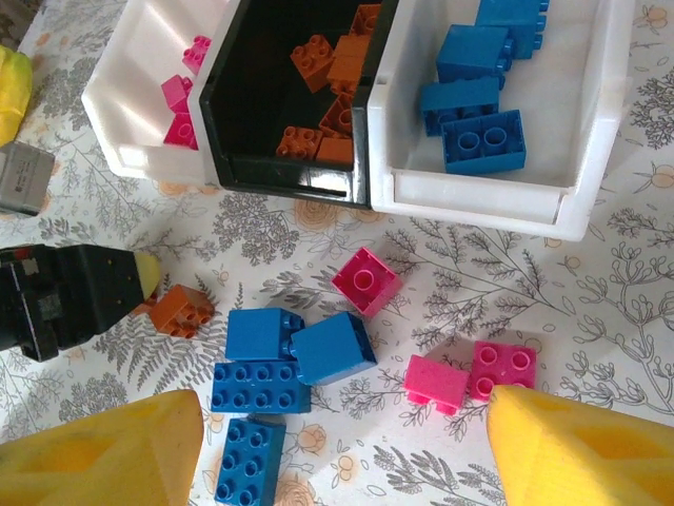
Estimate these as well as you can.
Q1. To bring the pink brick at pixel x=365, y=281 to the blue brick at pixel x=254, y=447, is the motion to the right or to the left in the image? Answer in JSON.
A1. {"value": "left"}

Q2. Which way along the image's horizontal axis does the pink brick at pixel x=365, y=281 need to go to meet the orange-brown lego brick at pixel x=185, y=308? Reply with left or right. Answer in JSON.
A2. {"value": "left"}

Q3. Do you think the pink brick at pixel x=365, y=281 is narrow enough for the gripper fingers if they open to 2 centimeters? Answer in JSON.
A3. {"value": false}

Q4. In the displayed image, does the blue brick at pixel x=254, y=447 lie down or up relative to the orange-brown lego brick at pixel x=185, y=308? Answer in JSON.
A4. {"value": "down"}

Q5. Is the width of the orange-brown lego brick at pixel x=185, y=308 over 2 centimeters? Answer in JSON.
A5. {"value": true}

